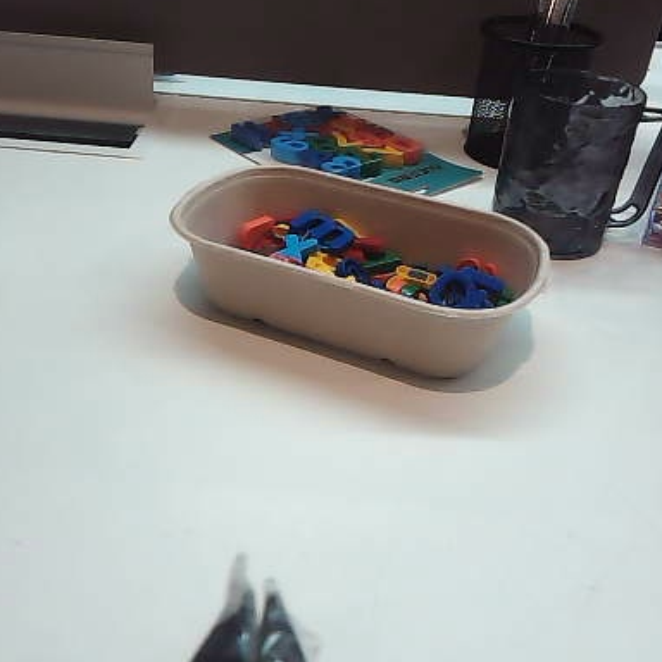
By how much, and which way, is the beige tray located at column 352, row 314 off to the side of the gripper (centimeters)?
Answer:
1.5 cm right.
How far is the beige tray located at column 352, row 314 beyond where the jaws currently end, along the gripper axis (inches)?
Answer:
9.5 in.
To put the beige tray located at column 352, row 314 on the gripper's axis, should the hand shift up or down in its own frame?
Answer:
Down.
